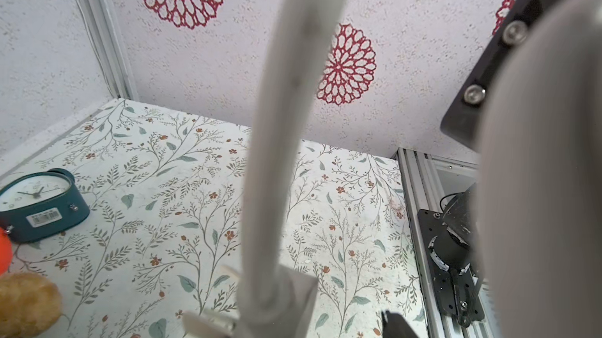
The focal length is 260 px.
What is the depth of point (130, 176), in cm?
47.3
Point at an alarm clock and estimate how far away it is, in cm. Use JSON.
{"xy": [39, 205], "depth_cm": 34.7}
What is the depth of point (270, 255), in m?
0.06
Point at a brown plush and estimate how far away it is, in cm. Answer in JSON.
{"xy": [16, 302], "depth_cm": 27.1}
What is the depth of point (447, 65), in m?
0.57
